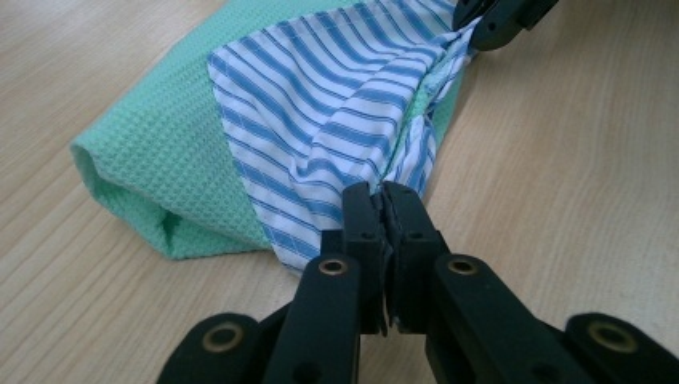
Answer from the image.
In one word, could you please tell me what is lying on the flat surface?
Cloth
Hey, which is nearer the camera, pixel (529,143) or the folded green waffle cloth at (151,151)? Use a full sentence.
In the depth comparison of pixel (529,143) and the folded green waffle cloth at (151,151), the closer one is the folded green waffle cloth at (151,151).
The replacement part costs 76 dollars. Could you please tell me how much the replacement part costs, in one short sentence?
The replacement part costs 76 dollars.
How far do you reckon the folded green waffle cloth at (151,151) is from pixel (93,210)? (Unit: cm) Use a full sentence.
The distance from the folded green waffle cloth at (151,151) to pixel (93,210) is 5.3 cm.
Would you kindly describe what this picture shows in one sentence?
Black gripper fingers hold a blue and white striped part of a folded green textured cloth on a light wood-grain surface, with another black tool at the top right.
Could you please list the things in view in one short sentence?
There is a green cloth with a blue and white striped section, black gripper parts and a wood-grain surface.
